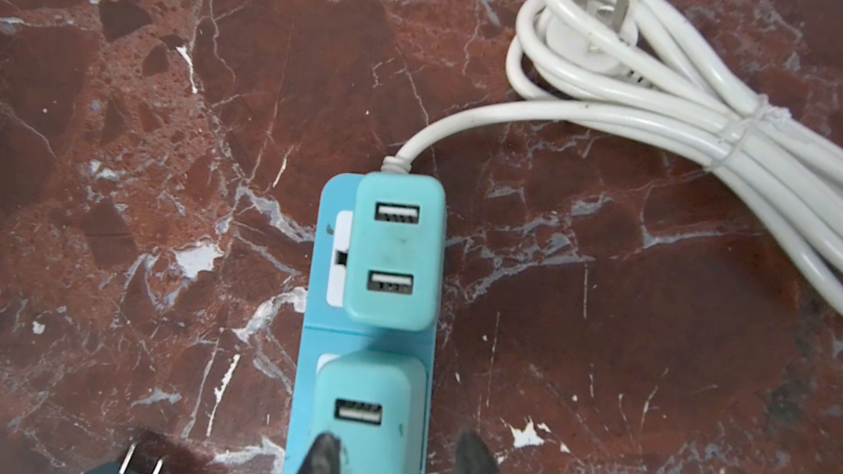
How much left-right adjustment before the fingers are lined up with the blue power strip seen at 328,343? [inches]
1.0 in to the left
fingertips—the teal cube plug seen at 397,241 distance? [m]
~0.050 m
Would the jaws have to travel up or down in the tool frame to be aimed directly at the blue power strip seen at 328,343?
down
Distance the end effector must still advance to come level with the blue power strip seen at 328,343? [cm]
~6.6 cm
